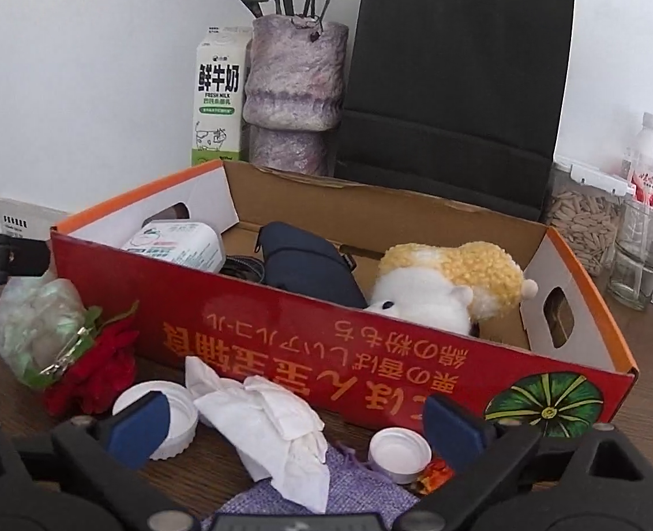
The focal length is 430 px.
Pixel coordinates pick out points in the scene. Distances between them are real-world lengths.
Can you estimate how far point <476, 368> is from point <609, 103>?
Answer: 52.0 centimetres
Which one's further back, point <447, 386> or point <524, 210>?
Answer: point <524, 210>
Give an estimate of the distance between point <510, 78> and point <524, 210>.
Answer: 15.3 centimetres
Check: point <609, 103> nearer than 31 centimetres to camera? Reply YES or NO.
Answer: NO
Determine the additional camera distance of point <510, 78> over point <187, 399>.
Answer: 23.1 centimetres
Please identify which of point <476, 368> and point <549, 153> is nearest the camera.
Answer: point <476, 368>
